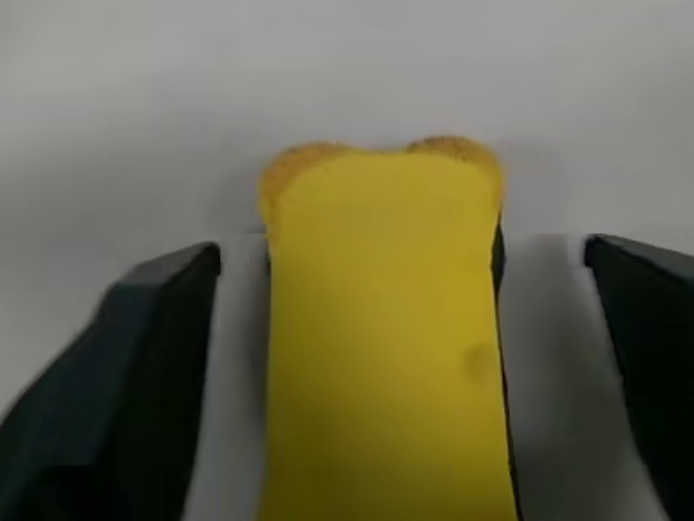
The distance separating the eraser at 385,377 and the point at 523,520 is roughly 1.1 inches.
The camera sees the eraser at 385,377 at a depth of 3.7 inches.
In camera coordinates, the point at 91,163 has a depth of 5.1 inches.
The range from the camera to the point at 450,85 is 5.2 inches.
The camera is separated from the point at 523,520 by 3.8 inches.
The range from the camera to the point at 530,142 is 5.0 inches.
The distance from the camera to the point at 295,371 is 3.7 inches.
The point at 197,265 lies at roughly 3.8 inches from the camera.
